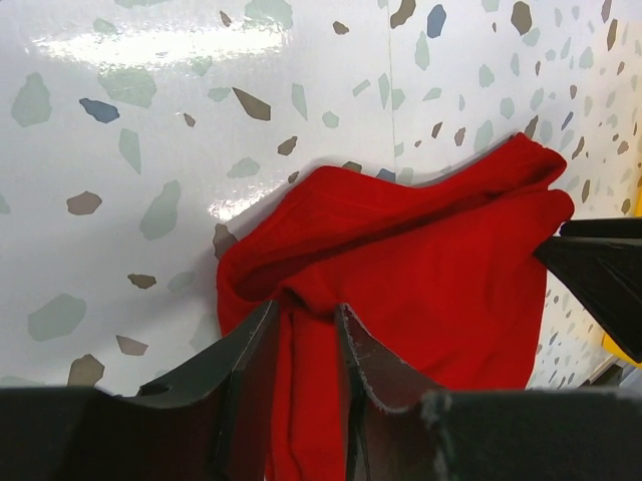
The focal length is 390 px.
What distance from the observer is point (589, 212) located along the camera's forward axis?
0.347m

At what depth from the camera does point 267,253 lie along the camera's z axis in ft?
0.567

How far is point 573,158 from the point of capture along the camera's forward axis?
0.997ft

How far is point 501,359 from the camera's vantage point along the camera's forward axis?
31.4 centimetres

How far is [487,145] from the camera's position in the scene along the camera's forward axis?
24.0 centimetres

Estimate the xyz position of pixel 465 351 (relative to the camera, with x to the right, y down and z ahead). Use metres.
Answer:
(0.100, 0.078, 0.281)

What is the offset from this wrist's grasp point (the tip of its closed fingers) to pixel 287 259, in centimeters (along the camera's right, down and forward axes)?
(-1.0, -1.7, 3.1)

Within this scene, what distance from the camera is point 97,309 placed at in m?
0.144

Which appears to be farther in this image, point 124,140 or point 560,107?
point 560,107

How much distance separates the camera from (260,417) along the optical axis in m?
0.101

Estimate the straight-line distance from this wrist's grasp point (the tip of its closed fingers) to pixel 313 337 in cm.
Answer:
4.9

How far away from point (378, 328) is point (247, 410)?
0.137 meters

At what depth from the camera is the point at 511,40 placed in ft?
0.737

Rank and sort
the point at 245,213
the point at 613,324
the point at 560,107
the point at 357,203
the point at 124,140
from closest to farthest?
the point at 124,140, the point at 245,213, the point at 357,203, the point at 613,324, the point at 560,107

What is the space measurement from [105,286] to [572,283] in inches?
9.46

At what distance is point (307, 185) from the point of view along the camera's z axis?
0.572ft

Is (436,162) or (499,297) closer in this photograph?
(436,162)

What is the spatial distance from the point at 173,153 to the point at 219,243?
40 mm

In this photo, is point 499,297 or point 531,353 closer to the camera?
point 499,297

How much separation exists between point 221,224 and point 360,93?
87 millimetres

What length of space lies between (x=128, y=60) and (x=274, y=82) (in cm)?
5.3

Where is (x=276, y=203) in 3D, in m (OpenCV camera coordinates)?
(-0.023, -0.018, 0.172)

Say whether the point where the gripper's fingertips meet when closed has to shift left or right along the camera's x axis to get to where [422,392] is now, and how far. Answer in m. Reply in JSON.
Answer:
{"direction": "right", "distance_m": 0.025}

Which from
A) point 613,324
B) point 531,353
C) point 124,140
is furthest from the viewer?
point 531,353

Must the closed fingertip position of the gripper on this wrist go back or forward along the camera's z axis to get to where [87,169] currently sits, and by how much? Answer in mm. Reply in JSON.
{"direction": "back", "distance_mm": 18}

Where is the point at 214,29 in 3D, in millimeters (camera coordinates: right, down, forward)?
(-40, -76, 138)

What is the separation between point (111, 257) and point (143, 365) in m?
0.049
